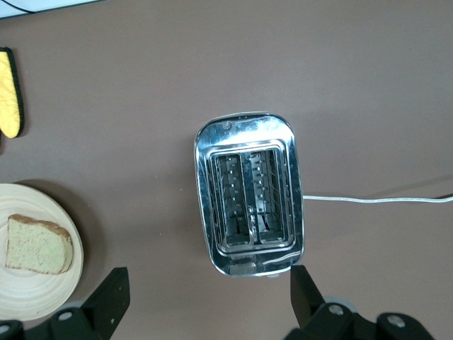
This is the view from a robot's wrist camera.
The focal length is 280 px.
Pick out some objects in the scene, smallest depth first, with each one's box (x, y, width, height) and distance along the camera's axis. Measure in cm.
- silver toaster: [195, 113, 109, 163], 40.9 cm
- bread slice: [6, 215, 68, 59], 58.3 cm
- white plate: [0, 183, 84, 138], 61.0 cm

